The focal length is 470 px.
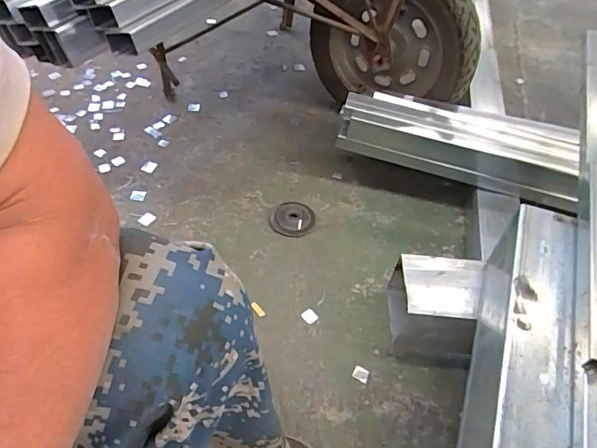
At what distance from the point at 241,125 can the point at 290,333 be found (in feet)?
1.795

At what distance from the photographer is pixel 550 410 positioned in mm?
415

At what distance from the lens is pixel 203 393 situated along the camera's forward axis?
0.918ft

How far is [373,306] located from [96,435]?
601 mm

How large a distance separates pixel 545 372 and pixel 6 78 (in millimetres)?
470

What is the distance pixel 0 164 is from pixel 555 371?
46.6 centimetres

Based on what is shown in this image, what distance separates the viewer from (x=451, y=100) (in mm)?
1017

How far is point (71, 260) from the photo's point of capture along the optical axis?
208 millimetres

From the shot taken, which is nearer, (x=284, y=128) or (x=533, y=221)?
(x=533, y=221)

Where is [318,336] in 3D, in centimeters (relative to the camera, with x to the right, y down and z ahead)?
(3.3, 18.6, 77.4)

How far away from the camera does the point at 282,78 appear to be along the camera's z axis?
1292 mm

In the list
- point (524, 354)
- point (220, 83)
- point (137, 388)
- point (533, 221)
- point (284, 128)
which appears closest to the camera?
point (137, 388)

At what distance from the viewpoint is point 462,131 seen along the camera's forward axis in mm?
867

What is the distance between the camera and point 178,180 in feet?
3.325

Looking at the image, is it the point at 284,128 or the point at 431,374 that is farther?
the point at 284,128

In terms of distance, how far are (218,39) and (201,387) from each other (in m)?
1.303

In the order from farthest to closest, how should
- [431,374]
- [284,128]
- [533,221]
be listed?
[284,128]
[431,374]
[533,221]

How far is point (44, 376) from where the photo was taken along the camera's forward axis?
0.191 m

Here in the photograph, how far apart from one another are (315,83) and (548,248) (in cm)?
87.2

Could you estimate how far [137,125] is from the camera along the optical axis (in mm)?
1156

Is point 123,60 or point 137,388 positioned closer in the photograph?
point 137,388

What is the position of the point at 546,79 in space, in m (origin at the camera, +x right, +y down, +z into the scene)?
(0.686, -0.401, 1.322)

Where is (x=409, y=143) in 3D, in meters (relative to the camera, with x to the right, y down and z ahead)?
(0.201, -0.147, 0.860)
